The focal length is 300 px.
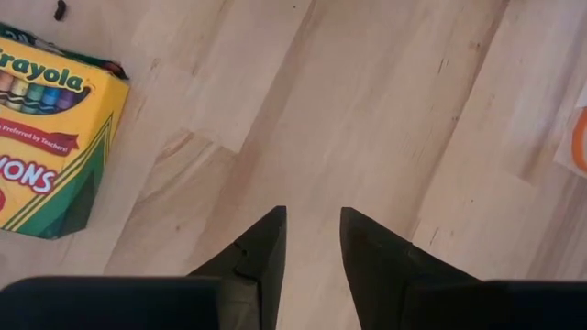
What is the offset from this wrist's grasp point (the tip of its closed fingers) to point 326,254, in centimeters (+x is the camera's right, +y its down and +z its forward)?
(1.4, 4.4, 10.3)

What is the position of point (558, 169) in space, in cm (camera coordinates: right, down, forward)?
(22.1, 0.2, 24.4)

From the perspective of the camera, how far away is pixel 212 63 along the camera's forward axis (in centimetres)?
19.6

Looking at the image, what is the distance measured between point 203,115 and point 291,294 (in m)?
0.138

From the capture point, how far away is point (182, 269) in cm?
19.6

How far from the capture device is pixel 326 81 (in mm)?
209

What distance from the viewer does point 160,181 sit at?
193 millimetres

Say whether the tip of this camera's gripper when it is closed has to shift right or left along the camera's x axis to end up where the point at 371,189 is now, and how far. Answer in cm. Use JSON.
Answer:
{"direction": "right", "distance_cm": 4.8}

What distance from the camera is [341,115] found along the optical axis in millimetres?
212

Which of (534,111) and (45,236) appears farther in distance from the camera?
(534,111)

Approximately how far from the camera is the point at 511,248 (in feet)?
0.783

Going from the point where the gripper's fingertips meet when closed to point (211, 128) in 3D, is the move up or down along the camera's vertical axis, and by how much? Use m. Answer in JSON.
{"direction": "up", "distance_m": 0.043}

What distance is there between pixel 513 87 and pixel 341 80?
0.143 meters

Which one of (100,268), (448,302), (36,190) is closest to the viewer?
(448,302)

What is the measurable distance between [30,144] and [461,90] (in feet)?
0.925

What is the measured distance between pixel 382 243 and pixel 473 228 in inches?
7.87

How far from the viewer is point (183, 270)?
19.6 cm

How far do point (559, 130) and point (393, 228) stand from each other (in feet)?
0.543

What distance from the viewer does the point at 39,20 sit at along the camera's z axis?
17.9 centimetres

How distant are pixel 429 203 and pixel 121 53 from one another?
9.37 inches

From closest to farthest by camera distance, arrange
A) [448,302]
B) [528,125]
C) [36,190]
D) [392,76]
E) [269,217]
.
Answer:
[448,302]
[269,217]
[36,190]
[392,76]
[528,125]

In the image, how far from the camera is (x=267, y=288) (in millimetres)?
64

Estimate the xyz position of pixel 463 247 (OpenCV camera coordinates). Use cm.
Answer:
(13.5, 6.3, 23.1)

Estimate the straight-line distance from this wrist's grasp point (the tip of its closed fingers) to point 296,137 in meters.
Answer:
0.105

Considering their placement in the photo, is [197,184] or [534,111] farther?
[534,111]

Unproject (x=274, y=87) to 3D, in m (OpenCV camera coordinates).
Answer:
(-0.011, -0.054, 0.203)

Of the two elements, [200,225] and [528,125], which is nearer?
[200,225]
